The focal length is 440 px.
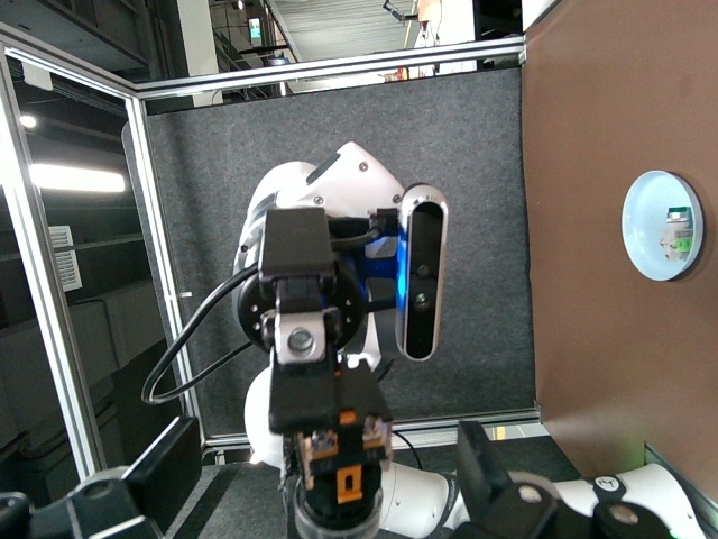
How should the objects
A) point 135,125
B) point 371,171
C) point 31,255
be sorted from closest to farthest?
point 371,171 → point 31,255 → point 135,125

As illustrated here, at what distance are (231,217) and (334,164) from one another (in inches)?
49.33

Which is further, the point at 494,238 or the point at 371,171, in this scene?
the point at 494,238

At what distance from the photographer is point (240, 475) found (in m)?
1.390

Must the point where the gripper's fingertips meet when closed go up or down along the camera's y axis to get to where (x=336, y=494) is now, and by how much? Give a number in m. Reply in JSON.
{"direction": "down", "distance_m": 0.018}

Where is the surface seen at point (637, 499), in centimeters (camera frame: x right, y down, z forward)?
(47.3, 39.0, 73.8)

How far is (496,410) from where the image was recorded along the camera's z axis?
1.526 metres

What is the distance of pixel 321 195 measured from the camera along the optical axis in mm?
278

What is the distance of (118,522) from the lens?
0.095 metres

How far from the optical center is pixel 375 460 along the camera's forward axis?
0.140 meters

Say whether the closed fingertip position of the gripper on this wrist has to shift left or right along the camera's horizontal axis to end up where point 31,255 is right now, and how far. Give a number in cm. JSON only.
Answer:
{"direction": "left", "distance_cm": 63.7}

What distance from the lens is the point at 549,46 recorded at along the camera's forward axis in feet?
3.597

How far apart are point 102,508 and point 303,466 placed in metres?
0.060

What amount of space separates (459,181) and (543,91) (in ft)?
1.155

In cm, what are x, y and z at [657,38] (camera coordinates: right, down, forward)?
(48.2, -37.9, 70.1)

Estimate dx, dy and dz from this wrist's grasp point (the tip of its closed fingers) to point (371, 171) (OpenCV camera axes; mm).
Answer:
(17, -123, 112)

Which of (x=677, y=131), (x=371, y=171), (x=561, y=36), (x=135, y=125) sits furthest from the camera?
(x=135, y=125)

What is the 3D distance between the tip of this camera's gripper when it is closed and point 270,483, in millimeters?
1340

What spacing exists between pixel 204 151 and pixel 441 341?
1.018m

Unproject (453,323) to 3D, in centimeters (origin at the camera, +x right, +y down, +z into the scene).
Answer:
(31.3, 17.9, 148.4)

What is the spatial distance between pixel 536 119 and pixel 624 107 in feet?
1.423

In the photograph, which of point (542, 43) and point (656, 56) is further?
point (542, 43)

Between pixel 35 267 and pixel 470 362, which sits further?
pixel 470 362

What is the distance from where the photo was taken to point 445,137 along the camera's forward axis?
1370mm

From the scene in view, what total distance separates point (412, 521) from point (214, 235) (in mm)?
1075

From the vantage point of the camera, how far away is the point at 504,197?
1387 millimetres

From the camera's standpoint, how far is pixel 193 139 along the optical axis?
4.637ft
